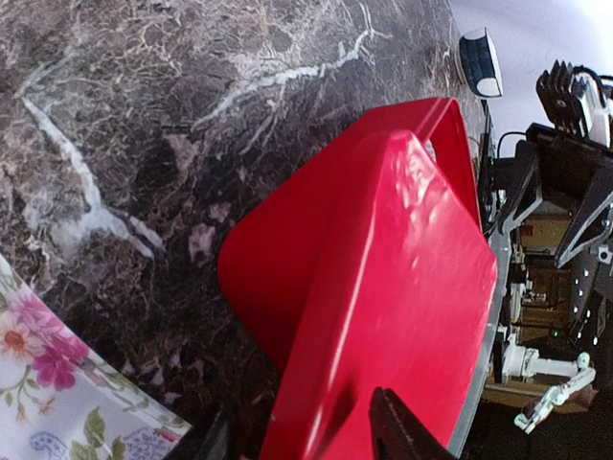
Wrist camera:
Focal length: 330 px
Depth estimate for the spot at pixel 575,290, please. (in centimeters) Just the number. 380.1
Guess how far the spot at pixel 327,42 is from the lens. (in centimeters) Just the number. 18.1
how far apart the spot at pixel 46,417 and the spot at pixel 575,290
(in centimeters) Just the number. 583.1
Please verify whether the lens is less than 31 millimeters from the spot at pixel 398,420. No.
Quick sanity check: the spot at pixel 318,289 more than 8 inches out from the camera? No.
